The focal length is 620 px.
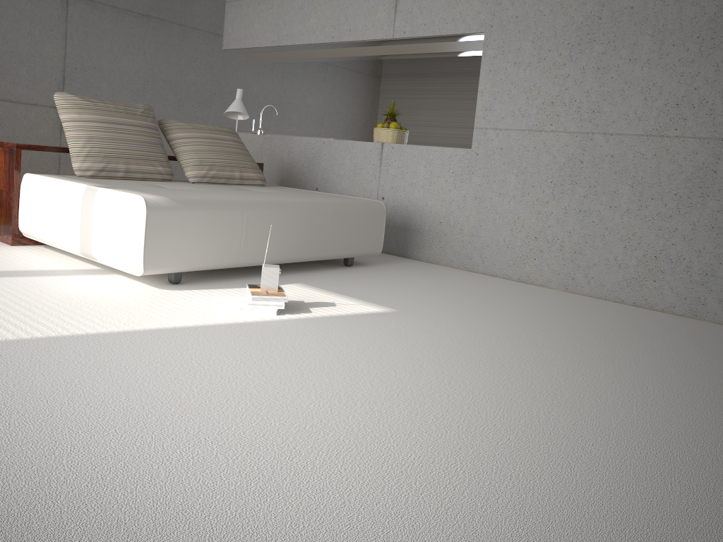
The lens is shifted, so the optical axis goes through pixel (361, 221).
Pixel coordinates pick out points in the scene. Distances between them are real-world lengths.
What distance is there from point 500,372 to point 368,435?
3.02 feet

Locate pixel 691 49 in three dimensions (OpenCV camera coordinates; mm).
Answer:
(2181, -1137, 4123)

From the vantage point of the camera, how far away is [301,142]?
6462mm

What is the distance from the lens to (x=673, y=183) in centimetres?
420

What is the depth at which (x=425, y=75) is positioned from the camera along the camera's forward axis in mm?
10370

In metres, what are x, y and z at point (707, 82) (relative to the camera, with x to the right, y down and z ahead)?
(2.25, -0.90, 4.06)

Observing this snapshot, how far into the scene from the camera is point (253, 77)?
8799 millimetres

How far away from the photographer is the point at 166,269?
3511 mm

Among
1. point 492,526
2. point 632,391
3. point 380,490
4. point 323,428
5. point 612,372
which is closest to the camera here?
point 492,526

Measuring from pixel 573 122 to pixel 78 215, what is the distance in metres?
3.47

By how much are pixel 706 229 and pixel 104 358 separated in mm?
3687

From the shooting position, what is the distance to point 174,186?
450cm

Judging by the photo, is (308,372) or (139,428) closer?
(139,428)

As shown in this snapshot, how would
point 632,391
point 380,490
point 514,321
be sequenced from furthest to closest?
point 514,321
point 632,391
point 380,490

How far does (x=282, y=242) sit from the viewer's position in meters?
4.16

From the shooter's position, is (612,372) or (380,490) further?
(612,372)

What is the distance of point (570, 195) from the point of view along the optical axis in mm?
4655

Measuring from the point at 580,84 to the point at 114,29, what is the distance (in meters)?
5.29

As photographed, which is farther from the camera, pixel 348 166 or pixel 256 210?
pixel 348 166

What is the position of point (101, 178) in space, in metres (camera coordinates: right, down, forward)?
(-1.86, -0.30, 4.47)

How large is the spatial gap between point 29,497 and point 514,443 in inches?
52.2

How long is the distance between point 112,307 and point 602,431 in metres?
2.25

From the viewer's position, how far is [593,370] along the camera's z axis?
2754 millimetres
